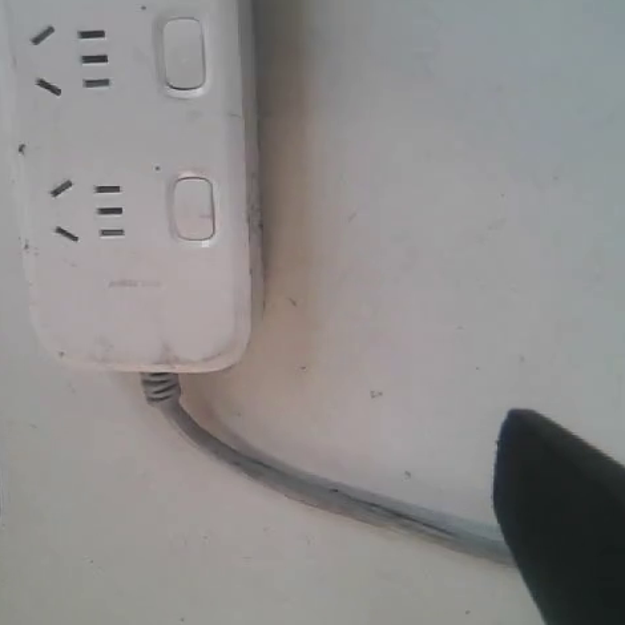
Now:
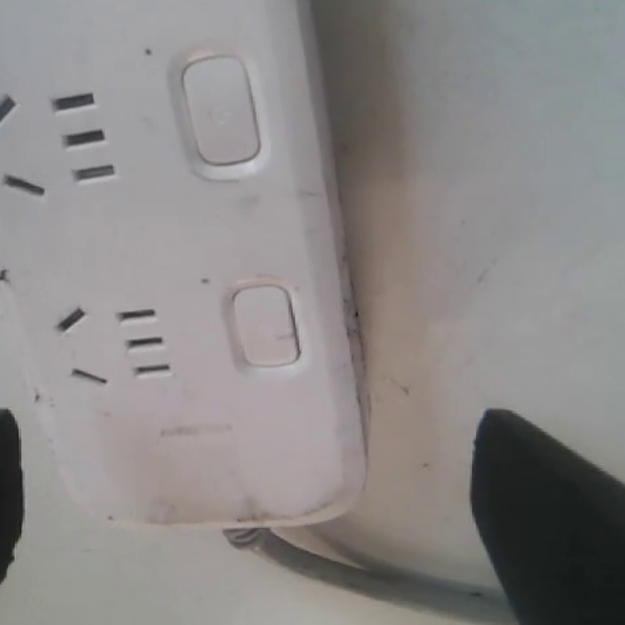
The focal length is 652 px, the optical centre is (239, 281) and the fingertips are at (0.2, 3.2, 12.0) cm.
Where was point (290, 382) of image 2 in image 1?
[206, 253]
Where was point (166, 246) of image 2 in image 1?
[135, 140]
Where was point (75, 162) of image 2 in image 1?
[85, 74]
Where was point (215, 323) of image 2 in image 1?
[160, 201]
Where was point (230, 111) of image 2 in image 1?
[189, 54]
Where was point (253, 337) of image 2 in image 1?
[184, 215]
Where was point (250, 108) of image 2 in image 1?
[202, 53]
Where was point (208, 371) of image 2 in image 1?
[150, 238]
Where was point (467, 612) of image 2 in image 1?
[329, 500]
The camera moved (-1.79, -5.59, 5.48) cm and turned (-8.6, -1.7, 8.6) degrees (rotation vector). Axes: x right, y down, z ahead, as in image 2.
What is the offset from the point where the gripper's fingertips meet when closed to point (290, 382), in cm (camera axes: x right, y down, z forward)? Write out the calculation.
Same point in image 1: (206, 253)
Lens distortion: small
Corrected for the turn = (206, 253) rotated by (8.6, 1.7, -8.6) degrees = (214, 158)
Parallax in y = 158 − 382 = -224 px
Pixels from centre = 158 − 281 = -123 px
Depth = (focal length × move down − pixels from centre × move ahead) ÷ parallax = (652 × (-5.59) − (-123) × 5.48) ÷ (-224) = (-3644.68 − (-674.04)) ÷ (-224) = -2970.64 ÷ (-224) = 13.3 cm
Right of the camera = (x − centre x) × depth ÷ focal length = (290 − 239) × 13.3 ÷ 652 = 1.0 cm
Down from the camera = (y − centre y) × depth ÷ focal length = (382 − 281) × 13.3 ÷ 652 = 2.1 cm
Offset = (right, down, depth) − fingertips = (1.0, 2.1, 13.3) − (0.2, 3.2, 12.0) = (0.8, -1.1, 1.3) cm
Between the fingers? no
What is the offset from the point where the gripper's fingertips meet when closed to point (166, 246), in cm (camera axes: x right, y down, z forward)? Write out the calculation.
Same point in image 1: (135, 140)
Lens distortion: small
Corrected for the turn = (135, 140) rotated by (8.6, 1.7, -8.6) degrees = (122, 51)
Parallax in y = 51 − 246 = -195 px
Pixels from centre = 51 − 281 = -230 px
Depth = (focal length × move down − pixels from centre × move ahead) ÷ parallax = (652 × (-5.59) − (-230) × 5.48) ÷ (-195) = (-3644.68 − (-1260.4)) ÷ (-195) = -2384.28 ÷ (-195) = 12.2 cm
Right of the camera = (x − centre x) × depth ÷ focal length = (166 − 239) × 12.2 ÷ 652 = -1.4 cm
Down from the camera = (y − centre y) × depth ÷ focal length = (246 − 281) × 12.2 ÷ 652 = -0.7 cm
Offset = (right, down, depth) − fingertips = (-1.4, -0.7, 12.2) − (0.2, 3.2, 12.0) = (-1.6, -3.9, 0.2) cm
Between the fingers? no
